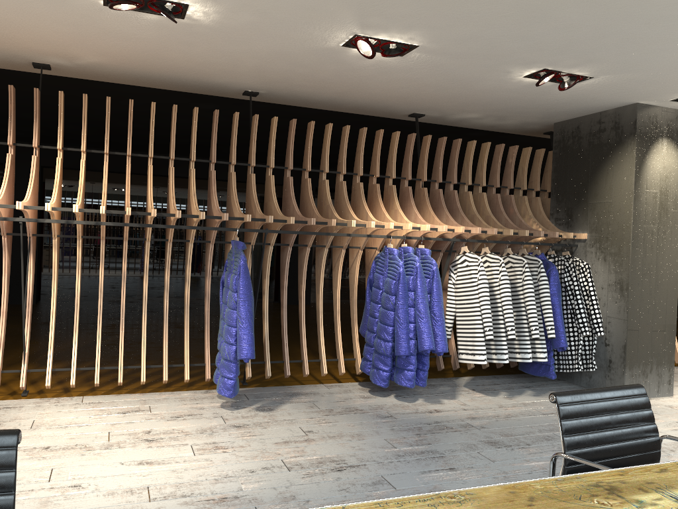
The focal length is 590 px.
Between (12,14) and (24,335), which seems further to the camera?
(24,335)

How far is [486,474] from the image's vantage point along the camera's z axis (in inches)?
139

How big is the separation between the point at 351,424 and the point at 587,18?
10.4ft

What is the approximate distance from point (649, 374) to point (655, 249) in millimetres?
1187

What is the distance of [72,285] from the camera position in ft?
36.8

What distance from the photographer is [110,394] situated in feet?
16.4

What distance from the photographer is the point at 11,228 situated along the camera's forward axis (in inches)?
194

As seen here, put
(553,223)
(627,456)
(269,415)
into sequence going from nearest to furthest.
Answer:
(627,456), (269,415), (553,223)

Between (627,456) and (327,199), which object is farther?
(327,199)

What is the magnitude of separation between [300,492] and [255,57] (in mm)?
3176

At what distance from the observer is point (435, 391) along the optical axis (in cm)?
551

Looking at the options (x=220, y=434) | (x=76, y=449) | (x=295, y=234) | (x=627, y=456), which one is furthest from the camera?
(x=295, y=234)

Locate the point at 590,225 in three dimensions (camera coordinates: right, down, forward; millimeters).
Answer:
(2550, -190, 5958)

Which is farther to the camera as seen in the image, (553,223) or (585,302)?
(553,223)

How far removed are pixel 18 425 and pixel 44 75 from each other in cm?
356

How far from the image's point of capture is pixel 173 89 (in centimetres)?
571

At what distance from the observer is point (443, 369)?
6563 mm

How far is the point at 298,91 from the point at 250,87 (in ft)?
1.48

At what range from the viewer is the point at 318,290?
582 cm

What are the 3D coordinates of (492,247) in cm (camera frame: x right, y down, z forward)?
(163, 3, 625)

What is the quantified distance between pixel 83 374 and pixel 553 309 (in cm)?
454

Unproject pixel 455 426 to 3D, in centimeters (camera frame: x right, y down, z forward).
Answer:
(88, 138, 447)

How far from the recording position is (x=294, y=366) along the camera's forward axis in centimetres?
640
